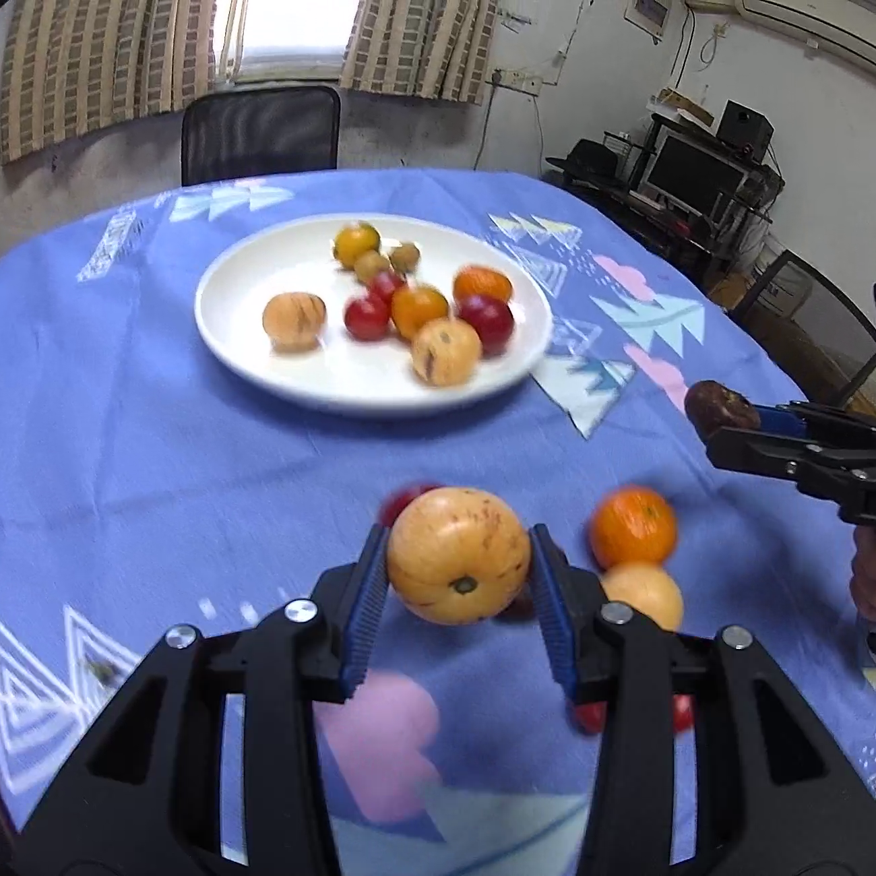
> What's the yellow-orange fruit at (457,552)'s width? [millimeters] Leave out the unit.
39
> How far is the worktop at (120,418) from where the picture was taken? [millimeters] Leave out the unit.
187
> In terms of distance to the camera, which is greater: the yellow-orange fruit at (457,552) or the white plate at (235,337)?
white plate
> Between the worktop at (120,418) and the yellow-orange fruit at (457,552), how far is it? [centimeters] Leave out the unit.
22.3
